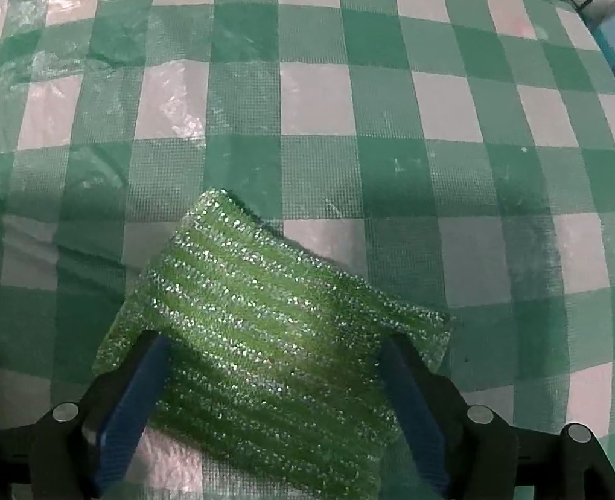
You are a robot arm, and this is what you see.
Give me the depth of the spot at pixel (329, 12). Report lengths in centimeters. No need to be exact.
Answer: 15 centimeters
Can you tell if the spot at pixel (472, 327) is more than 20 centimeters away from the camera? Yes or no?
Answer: no
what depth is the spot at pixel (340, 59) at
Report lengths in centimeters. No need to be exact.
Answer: 15 centimeters
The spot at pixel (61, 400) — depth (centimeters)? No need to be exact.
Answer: 11 centimeters
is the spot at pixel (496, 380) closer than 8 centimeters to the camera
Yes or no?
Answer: no
